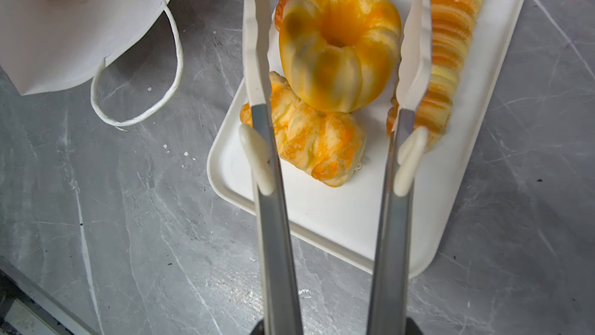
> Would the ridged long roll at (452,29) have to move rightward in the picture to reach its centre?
no
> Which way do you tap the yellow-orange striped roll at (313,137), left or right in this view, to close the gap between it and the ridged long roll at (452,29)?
right
